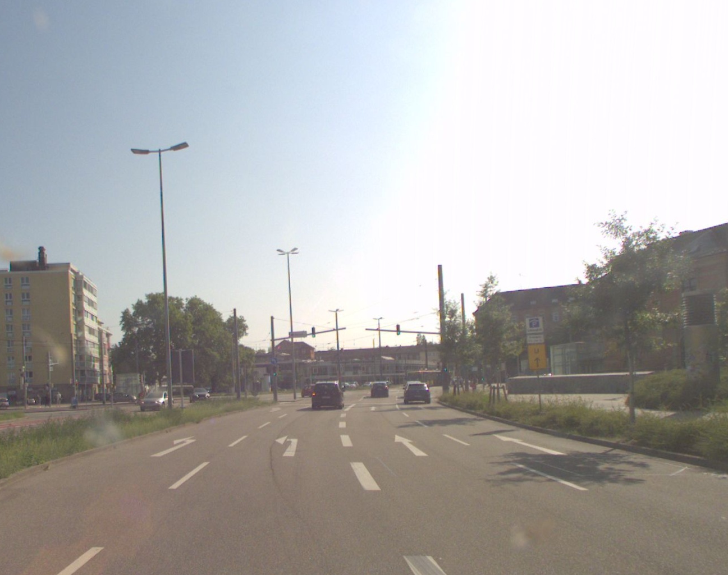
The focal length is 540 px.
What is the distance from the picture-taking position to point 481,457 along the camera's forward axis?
37.7ft

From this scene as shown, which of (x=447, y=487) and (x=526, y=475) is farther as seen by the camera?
(x=526, y=475)

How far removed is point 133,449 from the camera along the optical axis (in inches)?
489

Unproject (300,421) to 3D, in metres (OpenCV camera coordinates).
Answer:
(-2.70, 5.45, 22.06)

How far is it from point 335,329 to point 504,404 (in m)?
23.0

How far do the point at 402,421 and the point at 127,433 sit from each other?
11.5m

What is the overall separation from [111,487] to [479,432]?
41.3 ft

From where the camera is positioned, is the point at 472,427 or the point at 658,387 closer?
the point at 472,427

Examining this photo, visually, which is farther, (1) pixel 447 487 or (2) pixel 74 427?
(2) pixel 74 427

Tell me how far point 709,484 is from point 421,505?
4.54 meters

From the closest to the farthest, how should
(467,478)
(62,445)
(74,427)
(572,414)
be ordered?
(467,478), (62,445), (74,427), (572,414)

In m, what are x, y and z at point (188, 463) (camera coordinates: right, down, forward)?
(-3.52, 3.44, 10.15)

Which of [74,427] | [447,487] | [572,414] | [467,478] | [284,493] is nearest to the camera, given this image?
[284,493]

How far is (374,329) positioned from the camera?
1813 inches

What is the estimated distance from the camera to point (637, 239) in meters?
15.6

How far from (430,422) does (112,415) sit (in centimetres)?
1190

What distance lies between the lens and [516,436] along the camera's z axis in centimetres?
1616

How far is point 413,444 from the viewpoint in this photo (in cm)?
1395

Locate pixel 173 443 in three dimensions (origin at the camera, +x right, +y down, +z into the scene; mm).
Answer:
(-5188, 4139, 13770)

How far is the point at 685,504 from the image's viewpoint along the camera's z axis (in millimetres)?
7279

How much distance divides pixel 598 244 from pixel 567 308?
1.77 meters

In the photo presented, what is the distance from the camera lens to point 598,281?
15010mm

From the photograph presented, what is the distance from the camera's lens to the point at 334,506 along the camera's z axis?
6604 mm
